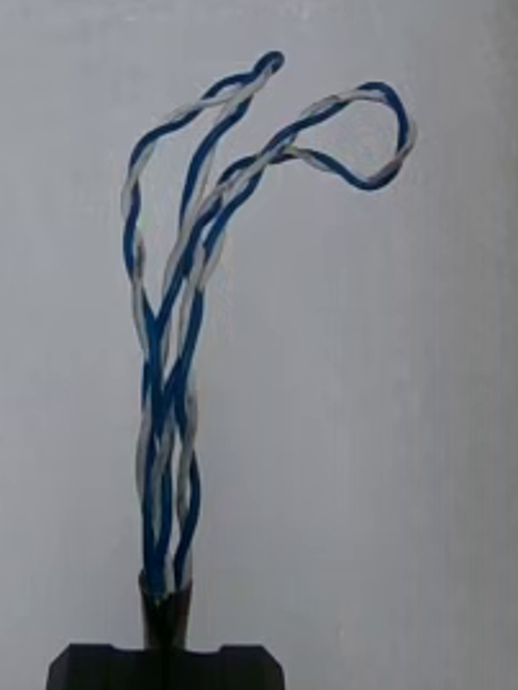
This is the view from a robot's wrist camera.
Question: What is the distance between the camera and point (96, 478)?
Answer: It's roughly 20.0 cm from the lens.

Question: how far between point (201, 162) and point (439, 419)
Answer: Around 6.4 cm, point to point.

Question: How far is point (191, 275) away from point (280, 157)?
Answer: Estimated: 2.8 cm.

